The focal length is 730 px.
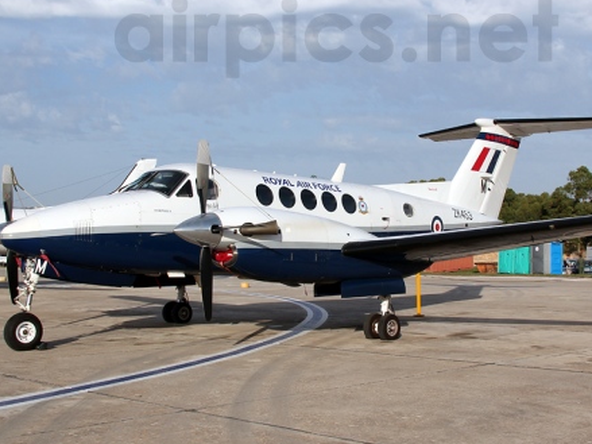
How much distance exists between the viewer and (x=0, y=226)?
12288mm

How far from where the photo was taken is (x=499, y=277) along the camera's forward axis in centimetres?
4217

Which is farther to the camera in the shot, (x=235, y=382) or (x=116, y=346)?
(x=116, y=346)

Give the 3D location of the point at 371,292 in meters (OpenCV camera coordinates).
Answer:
(1.42, 1.32, 13.59)

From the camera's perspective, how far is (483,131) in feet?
61.8

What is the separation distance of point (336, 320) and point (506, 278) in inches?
1002

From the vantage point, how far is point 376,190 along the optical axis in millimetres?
16382

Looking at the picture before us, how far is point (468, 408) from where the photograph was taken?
24.1ft

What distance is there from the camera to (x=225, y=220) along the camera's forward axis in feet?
39.6

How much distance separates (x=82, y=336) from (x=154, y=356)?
10.9 ft

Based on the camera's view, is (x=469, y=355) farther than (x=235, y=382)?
Yes

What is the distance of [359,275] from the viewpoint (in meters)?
13.4

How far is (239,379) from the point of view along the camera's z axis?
919 cm

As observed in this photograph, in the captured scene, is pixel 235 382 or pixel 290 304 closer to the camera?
pixel 235 382

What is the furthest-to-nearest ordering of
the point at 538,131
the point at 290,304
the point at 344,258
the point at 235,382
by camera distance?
the point at 290,304 → the point at 538,131 → the point at 344,258 → the point at 235,382

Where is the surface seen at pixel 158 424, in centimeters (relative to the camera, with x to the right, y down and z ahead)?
(-128, 188, 683)

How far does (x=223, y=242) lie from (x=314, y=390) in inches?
168

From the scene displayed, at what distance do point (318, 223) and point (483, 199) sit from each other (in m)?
7.58

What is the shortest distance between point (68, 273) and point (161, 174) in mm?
2485

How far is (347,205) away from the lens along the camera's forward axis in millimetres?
15326

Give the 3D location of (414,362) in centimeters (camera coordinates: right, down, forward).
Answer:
(174, 206, 1056)

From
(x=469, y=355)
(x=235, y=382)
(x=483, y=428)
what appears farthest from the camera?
(x=469, y=355)

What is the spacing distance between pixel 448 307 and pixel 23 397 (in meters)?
14.7
